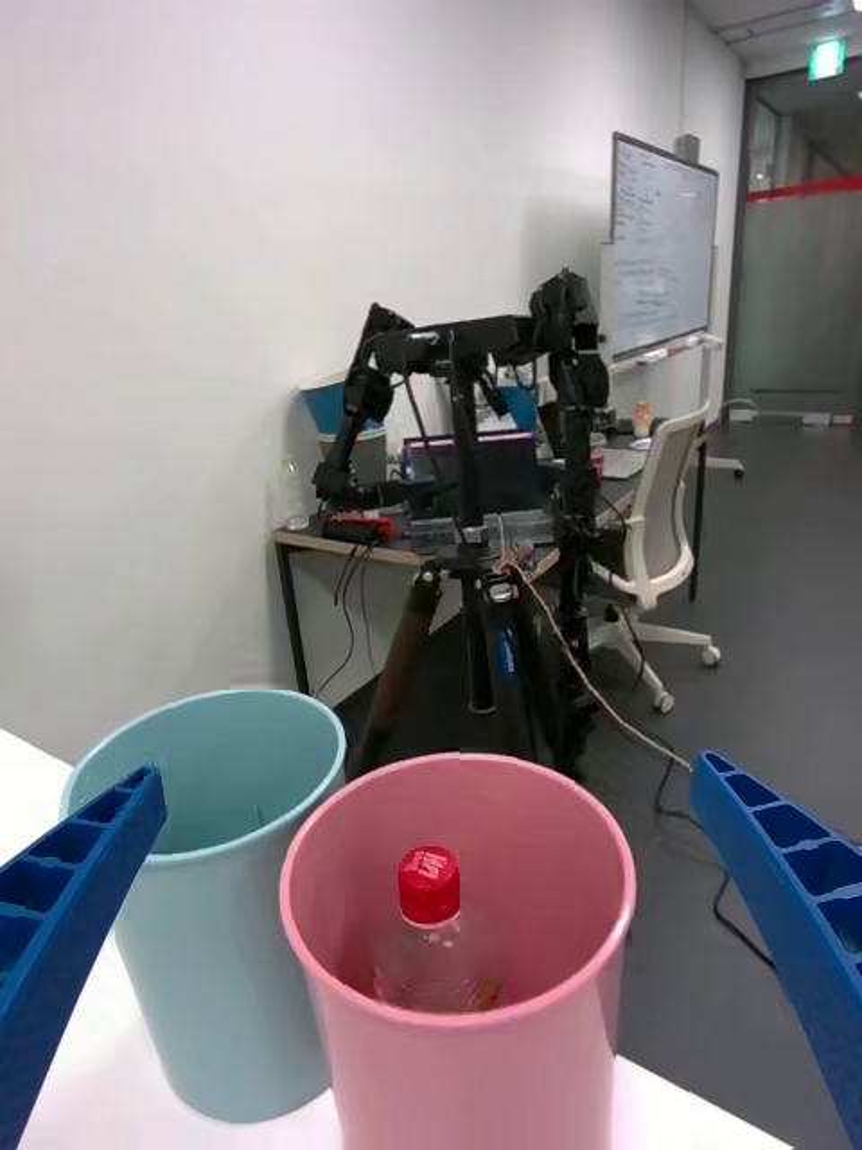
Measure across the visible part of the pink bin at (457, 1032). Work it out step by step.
Actual size ≈ 13.4 cm
Edges: (295, 951), (622, 951)
Size in pixels = 622 - 295 = 327 px
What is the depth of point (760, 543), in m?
3.476
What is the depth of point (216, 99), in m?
1.637
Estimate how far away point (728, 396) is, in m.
6.272
